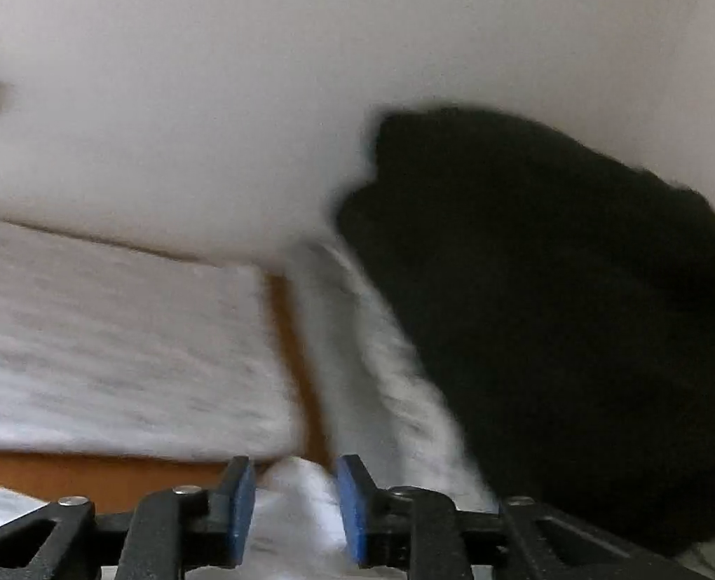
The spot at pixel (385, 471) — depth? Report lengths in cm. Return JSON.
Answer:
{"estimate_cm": 24.3}
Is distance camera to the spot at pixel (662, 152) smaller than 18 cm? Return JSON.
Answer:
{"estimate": false}
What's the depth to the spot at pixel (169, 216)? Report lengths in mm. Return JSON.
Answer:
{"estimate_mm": 385}
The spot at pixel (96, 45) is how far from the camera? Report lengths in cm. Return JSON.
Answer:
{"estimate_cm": 30.5}
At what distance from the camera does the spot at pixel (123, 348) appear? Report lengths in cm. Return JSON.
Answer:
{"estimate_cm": 28.5}
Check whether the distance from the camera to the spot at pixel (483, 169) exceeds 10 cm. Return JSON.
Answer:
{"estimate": true}
